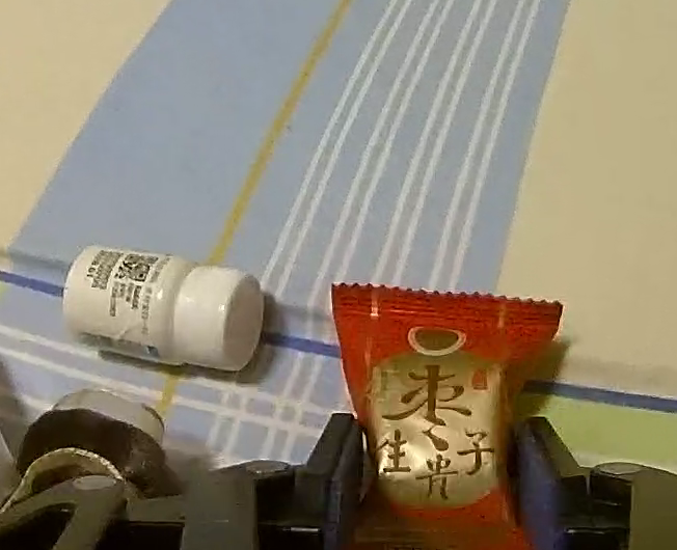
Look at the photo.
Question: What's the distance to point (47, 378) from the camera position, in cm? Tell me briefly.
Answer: Looks like 20.6 centimetres.

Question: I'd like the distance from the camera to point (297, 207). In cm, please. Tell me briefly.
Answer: Looks like 22.0 centimetres.

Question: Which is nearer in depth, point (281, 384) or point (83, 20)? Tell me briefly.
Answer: Point (281, 384) is nearer.

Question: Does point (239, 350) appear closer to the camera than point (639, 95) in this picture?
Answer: yes

